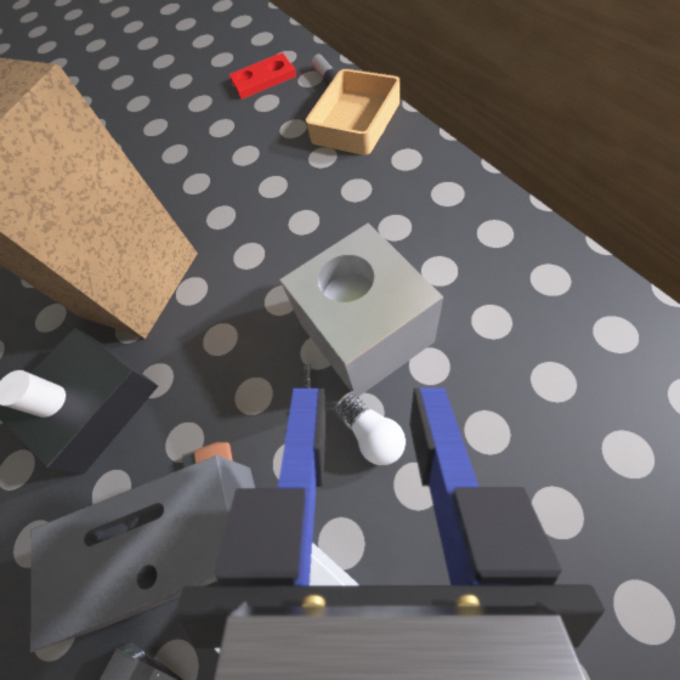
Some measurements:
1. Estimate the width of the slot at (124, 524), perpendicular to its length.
8mm
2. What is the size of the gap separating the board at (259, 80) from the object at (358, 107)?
65mm
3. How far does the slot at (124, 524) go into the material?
12mm
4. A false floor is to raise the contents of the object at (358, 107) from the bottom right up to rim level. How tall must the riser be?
20mm
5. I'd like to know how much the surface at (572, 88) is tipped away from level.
90°
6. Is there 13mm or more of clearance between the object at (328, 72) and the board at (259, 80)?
Yes
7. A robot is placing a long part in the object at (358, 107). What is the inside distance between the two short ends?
78mm
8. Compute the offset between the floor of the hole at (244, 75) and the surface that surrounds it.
4mm
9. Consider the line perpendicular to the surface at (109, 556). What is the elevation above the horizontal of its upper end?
90°
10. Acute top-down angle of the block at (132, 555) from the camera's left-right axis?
20°
